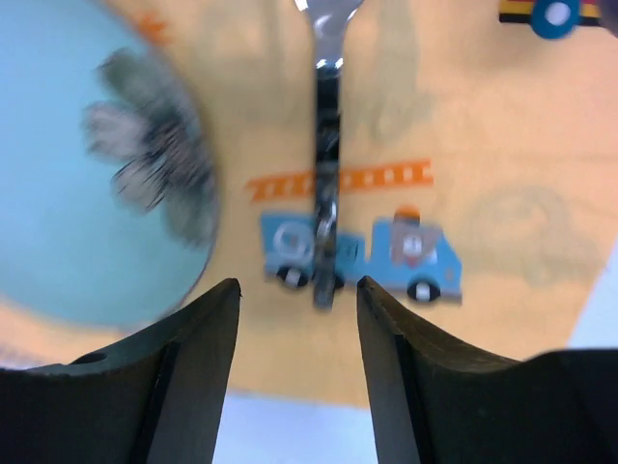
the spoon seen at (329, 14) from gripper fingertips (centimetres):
11.7
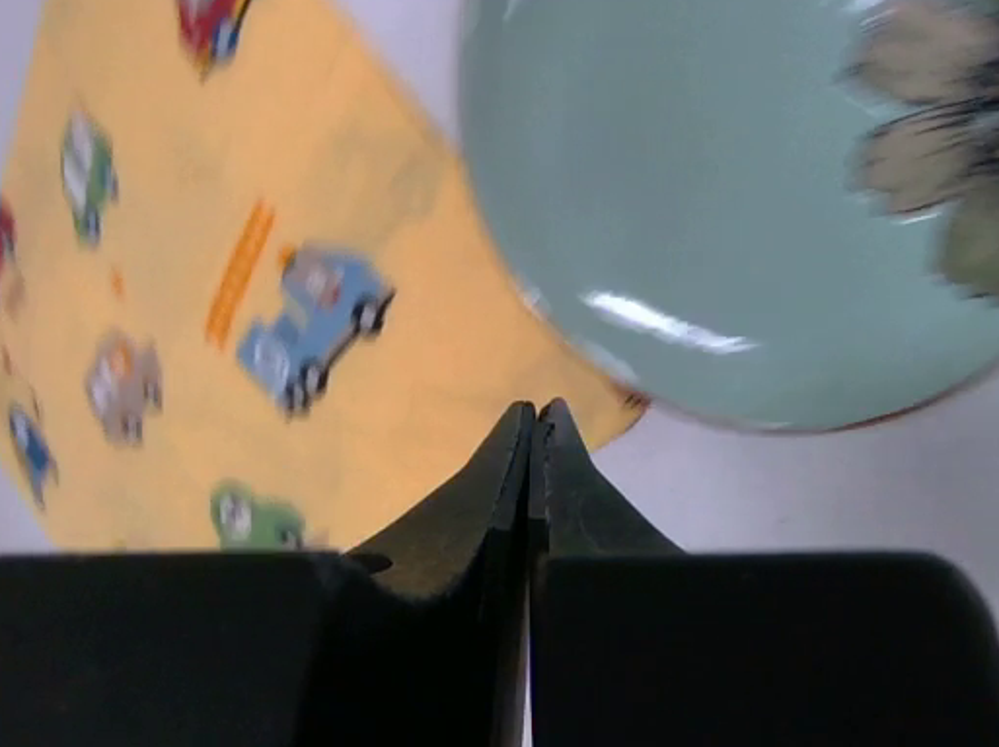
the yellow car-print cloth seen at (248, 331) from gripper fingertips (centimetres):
28.9
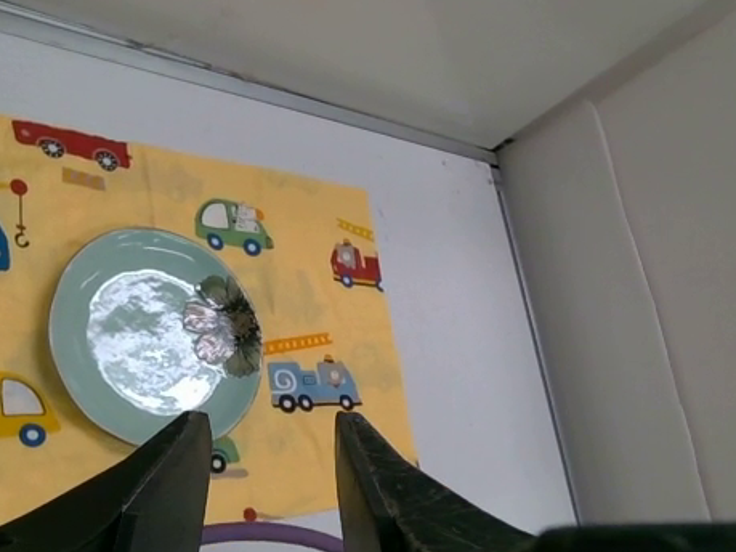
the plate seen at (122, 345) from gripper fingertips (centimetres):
40.6
